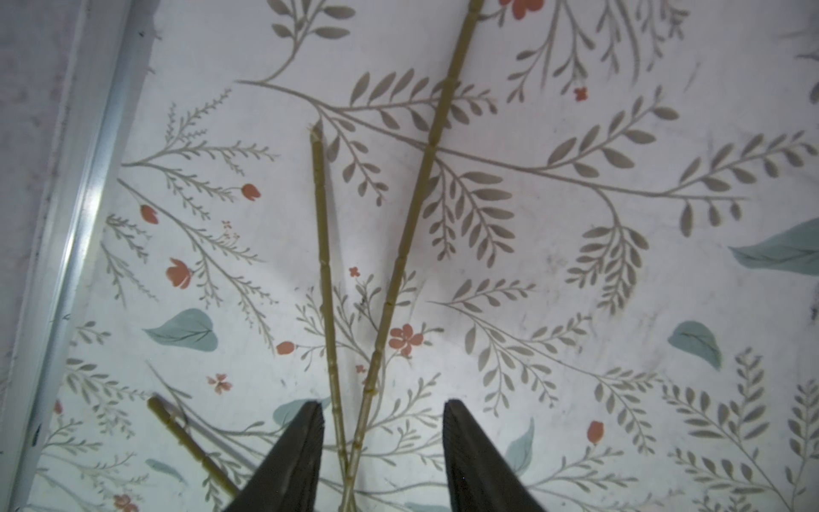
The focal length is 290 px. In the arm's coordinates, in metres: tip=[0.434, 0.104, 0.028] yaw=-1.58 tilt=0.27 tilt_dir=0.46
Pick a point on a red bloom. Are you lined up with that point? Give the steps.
Red bloom: pixel (223, 386)
Going straight down, the gripper lands at: (396, 372)
Offset right in the image ≈ -0.078 m
Offset up in the image ≈ -0.013 m
Image right, in the arm's axes = (cos(yaw), sin(yaw)) = (cos(-1.58), sin(-1.58)) = (-0.009, -1.000)
Image up, in the arm's axes = (-sin(yaw), cos(yaw)) = (1.000, -0.009)
Move = offset right * image right + offset up * image up = -0.078 * (-0.009, -1.000) + (-0.013) * (1.000, -0.009) = (-0.012, 0.078) m
Goal = tip + move = (0.434, 0.104) + (-0.012, 0.078) = (0.422, 0.182) m
Length of the move = sqrt((-0.012)^2 + 0.078^2) = 0.079 m
Lined up (within 0.02 m)? 0.079 >= 0.02, so no
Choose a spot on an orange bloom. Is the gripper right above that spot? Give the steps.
Orange bloom: pixel (177, 272)
Going straight down, the gripper lands at: (396, 372)
Offset right in the image ≈ -0.090 m
Offset up in the image ≈ 0.037 m
Image right, in the arm's axes = (cos(yaw), sin(yaw)) = (cos(-1.58), sin(-1.58)) = (-0.009, -1.000)
Image up, in the arm's axes = (-sin(yaw), cos(yaw)) = (1.000, -0.009)
Move = offset right * image right + offset up * image up = -0.090 * (-0.009, -1.000) + 0.037 * (1.000, -0.009) = (0.038, 0.090) m
Goal = tip + move = (0.434, 0.104) + (0.038, 0.090) = (0.472, 0.194) m
Length of the move = sqrt(0.038^2 + 0.090^2) = 0.098 m
Lined up (within 0.02 m)? 0.098 >= 0.02, so no
